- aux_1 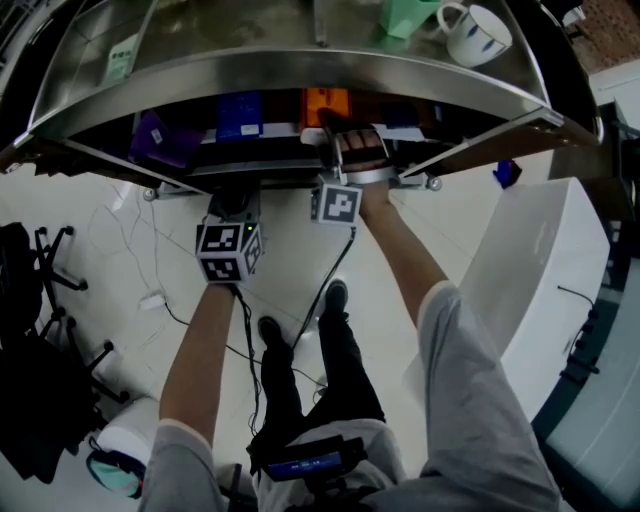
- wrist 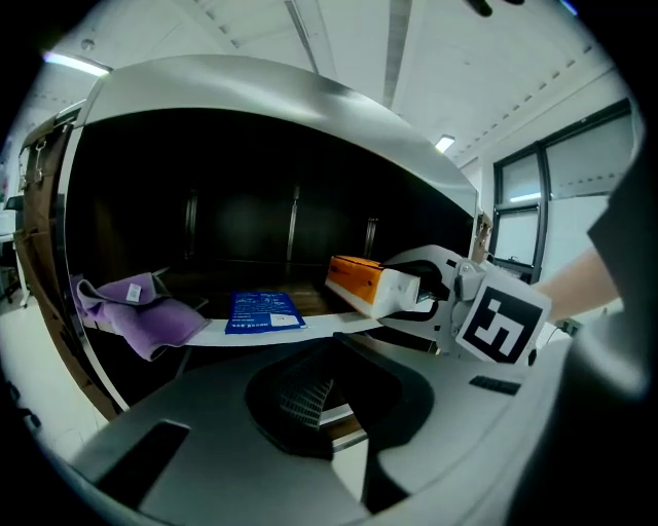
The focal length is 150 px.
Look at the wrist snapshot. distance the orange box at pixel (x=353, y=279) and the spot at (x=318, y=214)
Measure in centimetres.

Estimated: 42.9 cm.

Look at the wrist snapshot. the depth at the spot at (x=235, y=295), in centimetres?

Somewhere near 22.2 cm.

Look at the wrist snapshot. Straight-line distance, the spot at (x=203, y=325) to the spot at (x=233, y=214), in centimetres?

Roughly 43.8 cm.

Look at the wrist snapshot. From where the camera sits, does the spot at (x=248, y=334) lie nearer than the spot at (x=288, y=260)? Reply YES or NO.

YES

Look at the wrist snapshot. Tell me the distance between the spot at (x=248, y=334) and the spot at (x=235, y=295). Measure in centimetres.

About 9.1 cm, straight-line.

